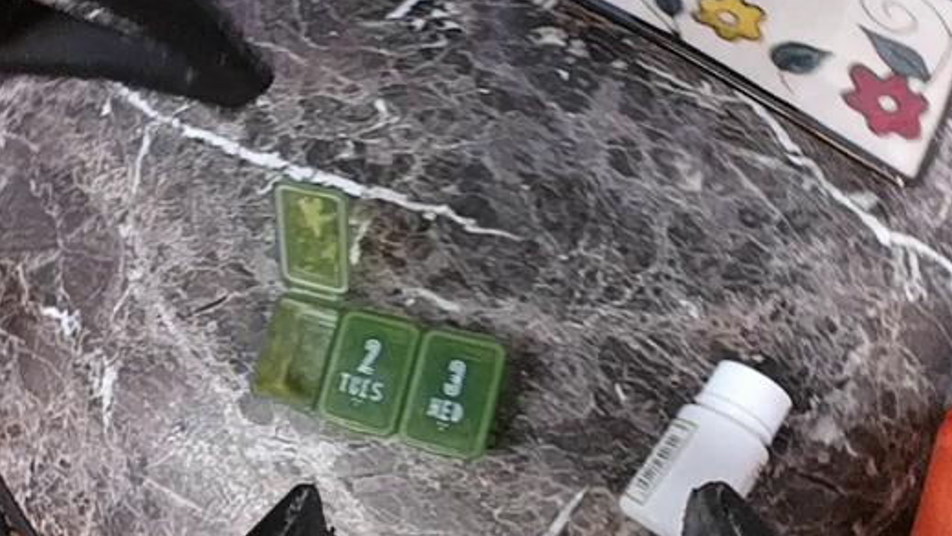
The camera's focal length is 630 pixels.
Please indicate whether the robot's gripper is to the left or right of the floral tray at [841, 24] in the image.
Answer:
left
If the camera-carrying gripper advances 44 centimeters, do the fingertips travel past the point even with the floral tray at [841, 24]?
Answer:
yes
